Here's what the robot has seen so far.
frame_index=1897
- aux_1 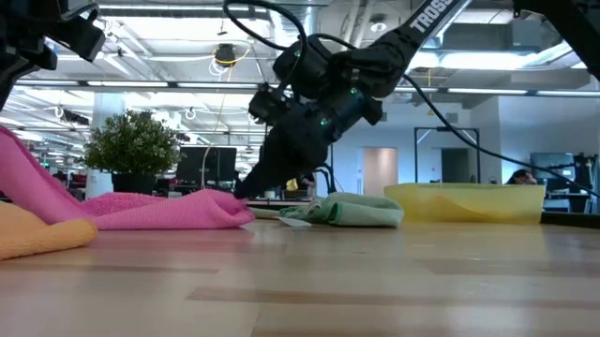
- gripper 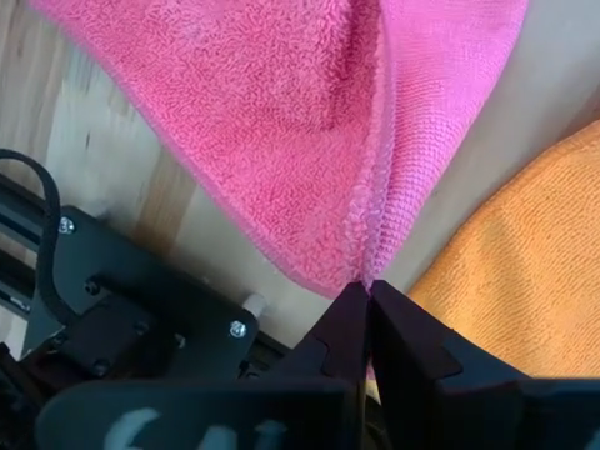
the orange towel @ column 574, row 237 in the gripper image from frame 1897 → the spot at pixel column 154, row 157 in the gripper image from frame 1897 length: 20.8 centimetres.
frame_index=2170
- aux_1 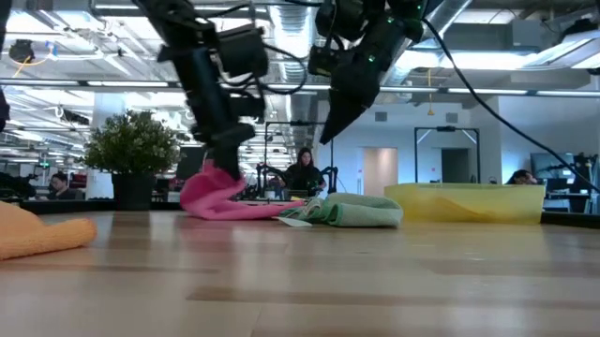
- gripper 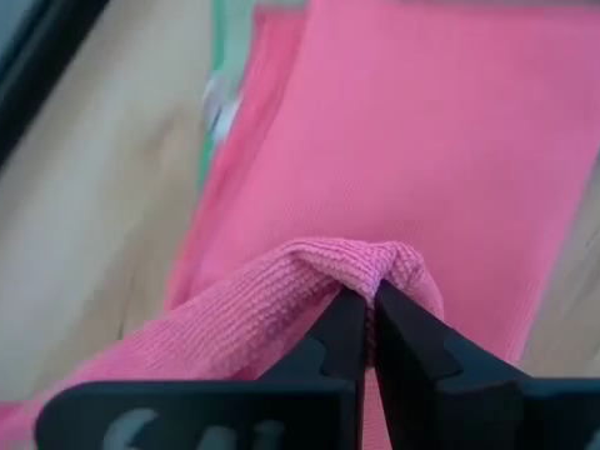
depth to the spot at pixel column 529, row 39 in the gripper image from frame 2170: 14.1 centimetres.
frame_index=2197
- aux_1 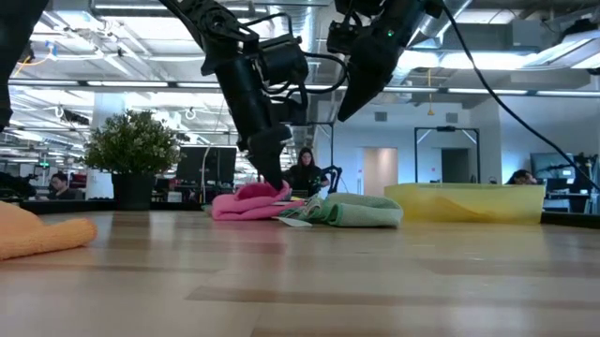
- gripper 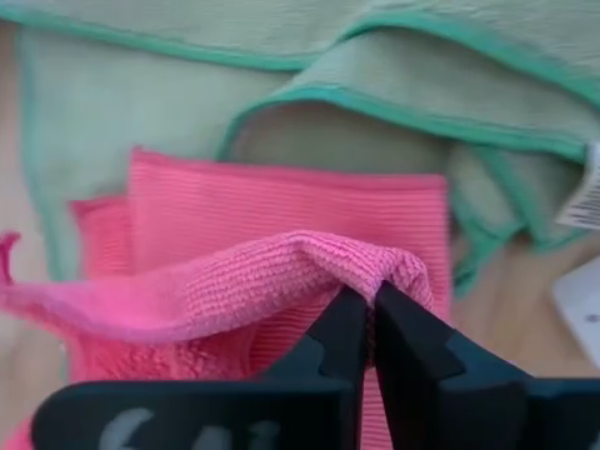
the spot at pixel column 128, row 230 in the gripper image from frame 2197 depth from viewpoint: 17.0 centimetres.
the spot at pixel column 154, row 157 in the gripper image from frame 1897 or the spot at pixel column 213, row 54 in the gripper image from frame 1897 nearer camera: The spot at pixel column 213, row 54 in the gripper image from frame 1897.
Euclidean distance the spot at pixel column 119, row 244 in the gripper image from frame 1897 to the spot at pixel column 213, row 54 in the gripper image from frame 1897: 10.8 centimetres.
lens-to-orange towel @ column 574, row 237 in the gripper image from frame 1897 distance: 17.0 centimetres.
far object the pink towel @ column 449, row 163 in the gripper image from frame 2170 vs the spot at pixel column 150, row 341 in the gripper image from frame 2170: The pink towel @ column 449, row 163 in the gripper image from frame 2170.
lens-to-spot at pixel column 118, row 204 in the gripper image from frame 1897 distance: 23.7 centimetres.
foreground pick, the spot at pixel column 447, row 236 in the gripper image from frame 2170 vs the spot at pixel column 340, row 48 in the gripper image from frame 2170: The spot at pixel column 447, row 236 in the gripper image from frame 2170.
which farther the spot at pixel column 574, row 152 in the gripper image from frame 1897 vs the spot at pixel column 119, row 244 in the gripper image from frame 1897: The spot at pixel column 119, row 244 in the gripper image from frame 1897.
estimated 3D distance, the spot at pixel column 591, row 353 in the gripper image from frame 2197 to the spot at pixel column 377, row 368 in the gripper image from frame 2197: 9.0 centimetres.
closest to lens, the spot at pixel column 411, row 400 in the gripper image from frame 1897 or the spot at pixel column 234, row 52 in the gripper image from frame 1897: The spot at pixel column 411, row 400 in the gripper image from frame 1897.
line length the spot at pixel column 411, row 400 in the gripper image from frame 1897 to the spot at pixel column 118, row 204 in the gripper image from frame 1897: 21.4 centimetres.
